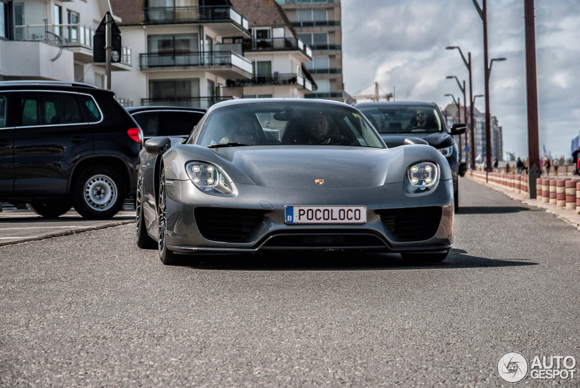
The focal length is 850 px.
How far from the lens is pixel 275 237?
585 centimetres

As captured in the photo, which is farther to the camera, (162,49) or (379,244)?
(162,49)

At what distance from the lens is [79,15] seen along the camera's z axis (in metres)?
38.9

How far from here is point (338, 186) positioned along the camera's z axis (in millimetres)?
5934

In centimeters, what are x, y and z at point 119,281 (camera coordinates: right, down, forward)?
(-113, 58, 563)

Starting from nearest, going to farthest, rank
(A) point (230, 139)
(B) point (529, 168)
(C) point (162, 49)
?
(A) point (230, 139)
(B) point (529, 168)
(C) point (162, 49)

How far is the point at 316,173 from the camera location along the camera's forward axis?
6.04 m

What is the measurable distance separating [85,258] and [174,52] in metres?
46.8

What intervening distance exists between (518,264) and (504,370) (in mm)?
3300

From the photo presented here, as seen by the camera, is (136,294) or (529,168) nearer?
(136,294)

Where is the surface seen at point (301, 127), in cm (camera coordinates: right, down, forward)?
(10, -56, 705)

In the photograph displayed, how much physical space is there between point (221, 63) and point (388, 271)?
47.8 metres

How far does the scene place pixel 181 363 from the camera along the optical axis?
11.1 ft

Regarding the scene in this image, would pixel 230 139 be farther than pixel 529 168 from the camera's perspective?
No

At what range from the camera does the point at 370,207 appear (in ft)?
19.3

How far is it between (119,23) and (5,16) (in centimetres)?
1912

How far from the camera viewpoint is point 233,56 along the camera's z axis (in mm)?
53812

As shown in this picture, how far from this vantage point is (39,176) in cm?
1124

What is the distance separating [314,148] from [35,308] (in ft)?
9.09

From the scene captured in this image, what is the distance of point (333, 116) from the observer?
7309mm

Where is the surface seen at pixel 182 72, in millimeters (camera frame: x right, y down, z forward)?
(-6669, -7566, 52781)

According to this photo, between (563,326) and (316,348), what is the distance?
126cm

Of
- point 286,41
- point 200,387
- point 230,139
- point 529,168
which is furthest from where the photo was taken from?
point 286,41
